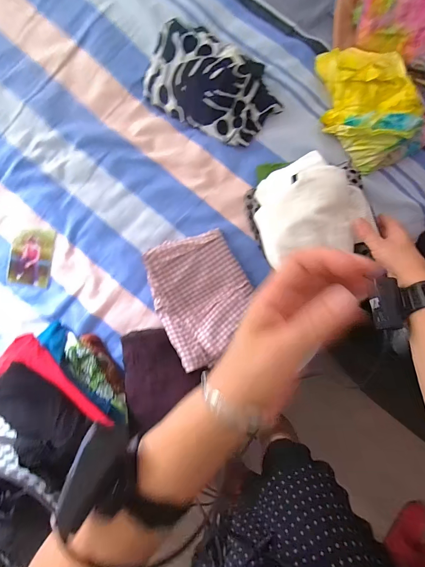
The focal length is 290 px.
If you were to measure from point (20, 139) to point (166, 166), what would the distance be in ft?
1.068

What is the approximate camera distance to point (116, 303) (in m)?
0.622

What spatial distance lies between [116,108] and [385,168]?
0.562m

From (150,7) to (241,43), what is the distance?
7.89 inches

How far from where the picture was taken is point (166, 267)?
21.91 inches

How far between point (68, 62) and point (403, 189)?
29.14 inches

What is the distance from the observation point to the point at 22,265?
63.2cm

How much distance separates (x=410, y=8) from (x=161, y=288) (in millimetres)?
667

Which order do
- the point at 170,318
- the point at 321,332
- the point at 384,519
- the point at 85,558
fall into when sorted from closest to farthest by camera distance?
the point at 321,332, the point at 85,558, the point at 170,318, the point at 384,519

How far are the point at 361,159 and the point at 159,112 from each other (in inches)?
16.12

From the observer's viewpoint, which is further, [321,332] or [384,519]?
[384,519]

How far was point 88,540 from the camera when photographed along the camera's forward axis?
220 millimetres

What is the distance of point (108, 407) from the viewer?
529mm

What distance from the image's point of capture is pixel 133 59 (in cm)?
61.3

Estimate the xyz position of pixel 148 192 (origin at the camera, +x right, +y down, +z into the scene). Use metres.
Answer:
(-0.133, -0.190, 0.616)

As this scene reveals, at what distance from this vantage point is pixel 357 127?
53.1 centimetres

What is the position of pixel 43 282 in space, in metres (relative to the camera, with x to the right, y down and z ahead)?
(-0.363, -0.002, 0.632)

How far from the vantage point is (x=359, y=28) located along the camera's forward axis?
0.561 metres

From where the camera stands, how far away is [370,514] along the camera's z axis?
2.706ft

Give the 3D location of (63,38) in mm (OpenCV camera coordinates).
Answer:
(-311, -512, 622)

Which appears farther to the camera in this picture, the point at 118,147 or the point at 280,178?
the point at 118,147

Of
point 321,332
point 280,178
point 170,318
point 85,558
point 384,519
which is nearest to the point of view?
point 321,332

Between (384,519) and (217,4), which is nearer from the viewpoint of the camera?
(217,4)
